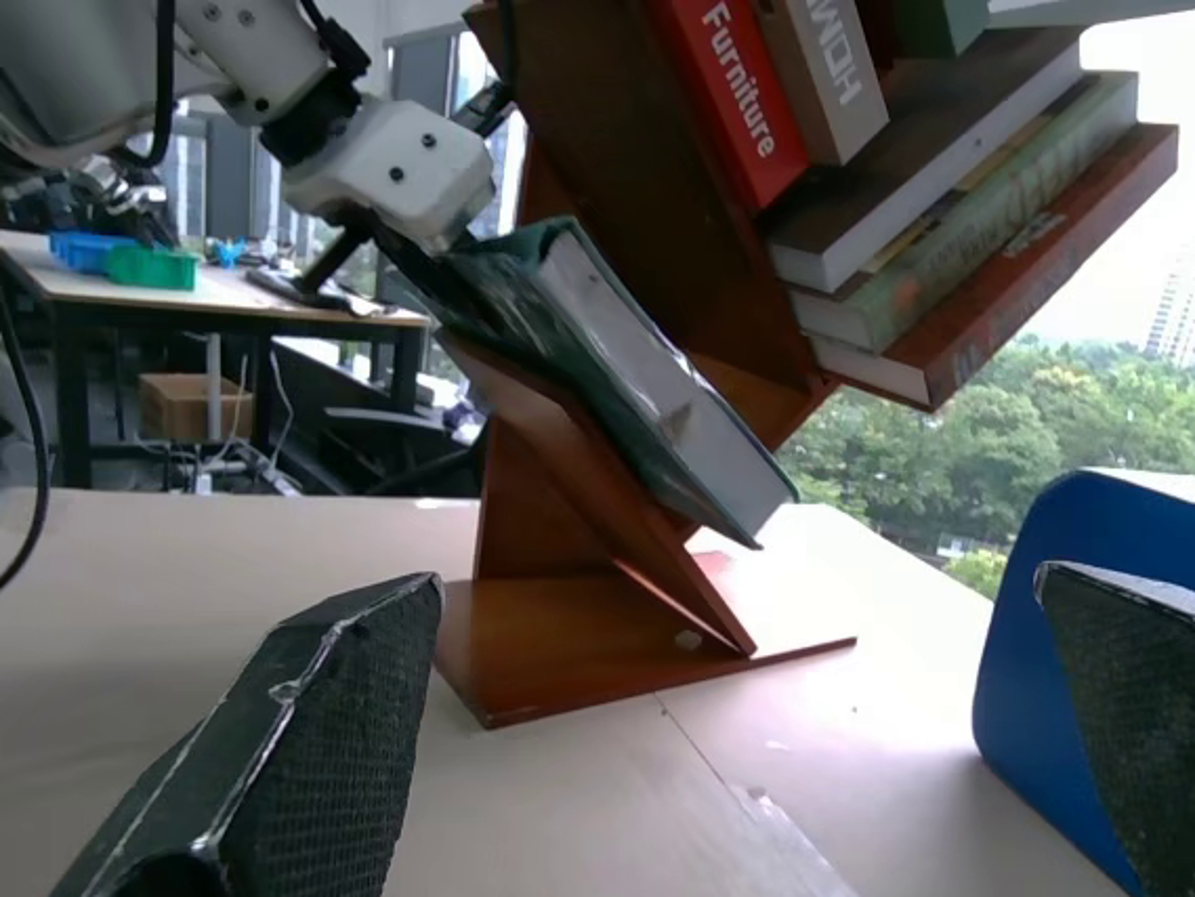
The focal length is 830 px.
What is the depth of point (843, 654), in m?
0.538
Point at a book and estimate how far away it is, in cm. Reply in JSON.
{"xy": [612, 358], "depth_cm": 33.4}
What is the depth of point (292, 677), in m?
0.068
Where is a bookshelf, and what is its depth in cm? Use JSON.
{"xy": [612, 618], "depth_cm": 52.7}
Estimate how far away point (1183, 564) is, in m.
0.342
